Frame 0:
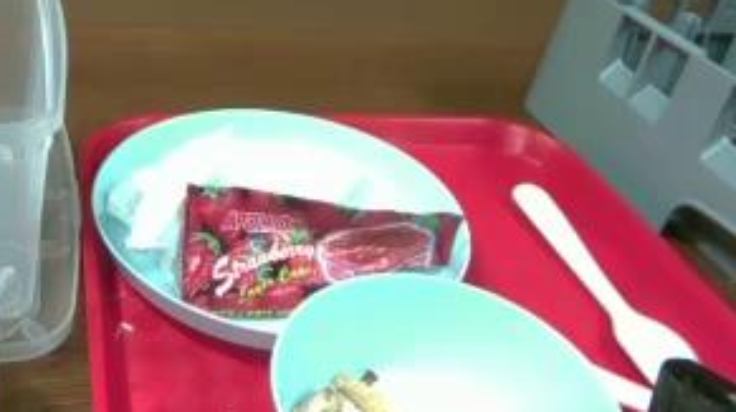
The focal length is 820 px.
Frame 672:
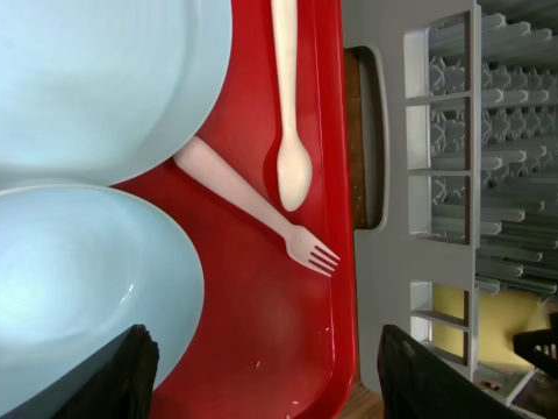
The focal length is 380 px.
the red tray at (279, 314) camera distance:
11.2 inches
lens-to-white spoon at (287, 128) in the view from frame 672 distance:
10.5 inches
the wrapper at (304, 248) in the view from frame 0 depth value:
14.7 inches
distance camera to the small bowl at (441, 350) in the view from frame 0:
13.4 inches
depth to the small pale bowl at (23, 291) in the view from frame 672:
6.9 inches
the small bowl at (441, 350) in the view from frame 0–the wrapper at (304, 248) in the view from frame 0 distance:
3.0 inches
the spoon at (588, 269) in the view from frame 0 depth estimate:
17.4 inches
